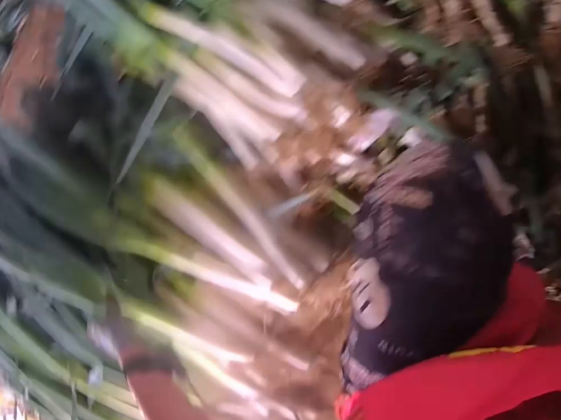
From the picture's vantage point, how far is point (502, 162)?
50.5 cm

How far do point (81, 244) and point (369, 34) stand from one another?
71.0cm

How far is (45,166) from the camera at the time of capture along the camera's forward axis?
634 millimetres

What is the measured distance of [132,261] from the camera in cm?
65.3

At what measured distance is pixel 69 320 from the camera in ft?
2.03

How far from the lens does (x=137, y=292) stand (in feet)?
2.15

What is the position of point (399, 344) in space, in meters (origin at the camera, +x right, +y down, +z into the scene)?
(0.112, 0.137, 0.309)

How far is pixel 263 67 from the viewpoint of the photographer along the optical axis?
568 millimetres

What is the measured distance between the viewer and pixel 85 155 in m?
0.65

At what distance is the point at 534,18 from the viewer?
14.35 inches

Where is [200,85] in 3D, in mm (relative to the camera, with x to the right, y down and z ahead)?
(-167, -244, 648)

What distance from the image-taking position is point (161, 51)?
1.971 feet

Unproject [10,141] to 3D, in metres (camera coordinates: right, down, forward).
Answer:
(-0.699, -0.139, 0.666)

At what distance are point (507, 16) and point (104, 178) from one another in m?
0.80
